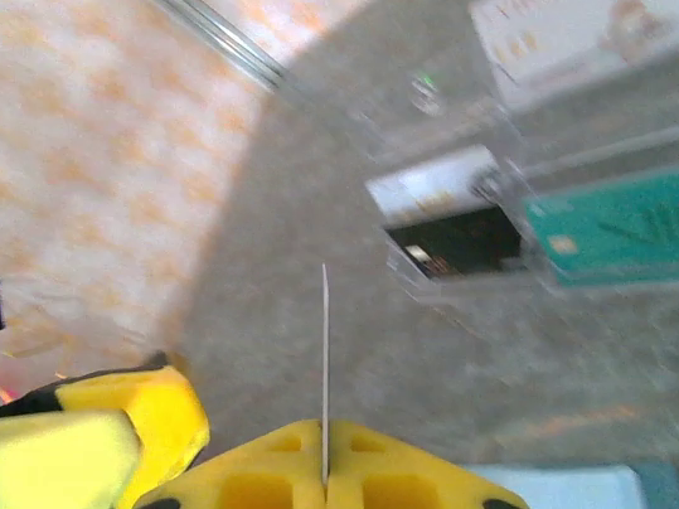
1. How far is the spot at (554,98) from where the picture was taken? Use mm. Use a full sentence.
The range from the camera to the spot at (554,98) is 242 mm.
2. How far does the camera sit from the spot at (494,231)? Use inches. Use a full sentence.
From where the picture was taken, the spot at (494,231) is about 10.8 in away.
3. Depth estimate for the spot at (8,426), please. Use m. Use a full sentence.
The range from the camera to the spot at (8,426) is 0.133 m.
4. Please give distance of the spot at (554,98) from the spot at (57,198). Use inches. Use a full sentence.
The spot at (554,98) and the spot at (57,198) sit about 25.8 in from each other.
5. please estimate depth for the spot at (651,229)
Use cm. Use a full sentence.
The camera sees the spot at (651,229) at a depth of 21.5 cm.
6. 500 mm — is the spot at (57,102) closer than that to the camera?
no
